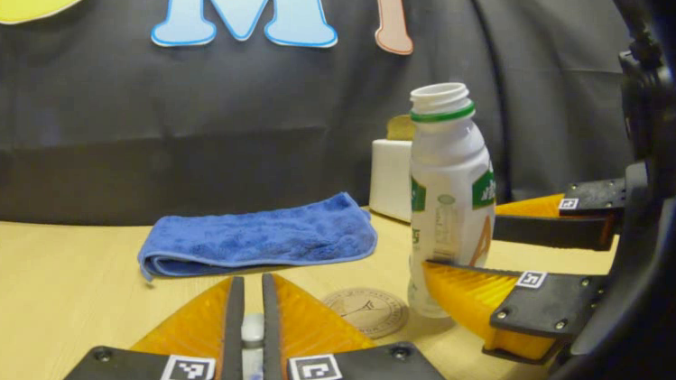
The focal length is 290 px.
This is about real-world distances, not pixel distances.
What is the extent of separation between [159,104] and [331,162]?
39.5cm

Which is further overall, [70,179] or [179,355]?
[70,179]

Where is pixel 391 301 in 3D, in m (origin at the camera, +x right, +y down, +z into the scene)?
(0.066, 0.137, 0.299)

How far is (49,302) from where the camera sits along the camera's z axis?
18.5 cm

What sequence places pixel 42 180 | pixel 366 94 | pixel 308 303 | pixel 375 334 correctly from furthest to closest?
pixel 366 94 > pixel 42 180 > pixel 375 334 > pixel 308 303

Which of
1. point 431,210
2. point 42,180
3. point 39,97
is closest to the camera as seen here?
point 431,210

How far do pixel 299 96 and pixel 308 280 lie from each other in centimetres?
41.8

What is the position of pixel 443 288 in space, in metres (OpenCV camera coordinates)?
(0.076, 0.076, 0.180)

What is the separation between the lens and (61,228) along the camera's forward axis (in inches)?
15.45

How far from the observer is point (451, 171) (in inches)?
7.16

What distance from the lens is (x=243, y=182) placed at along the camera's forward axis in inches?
22.76

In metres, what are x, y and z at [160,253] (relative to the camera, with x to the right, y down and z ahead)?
(-0.222, 0.102, 0.322)

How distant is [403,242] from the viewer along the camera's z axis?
481 mm

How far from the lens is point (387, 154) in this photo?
58.0 cm

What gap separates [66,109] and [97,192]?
0.677 ft

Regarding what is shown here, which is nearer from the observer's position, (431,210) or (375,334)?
(431,210)

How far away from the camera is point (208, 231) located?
1.452 ft

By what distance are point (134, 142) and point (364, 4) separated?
65.3 centimetres

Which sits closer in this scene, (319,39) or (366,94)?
(319,39)

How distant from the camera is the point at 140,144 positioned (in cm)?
45.6

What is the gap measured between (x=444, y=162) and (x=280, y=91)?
46.9 centimetres

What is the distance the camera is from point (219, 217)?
0.527 meters

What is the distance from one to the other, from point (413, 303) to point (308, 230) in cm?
26.5
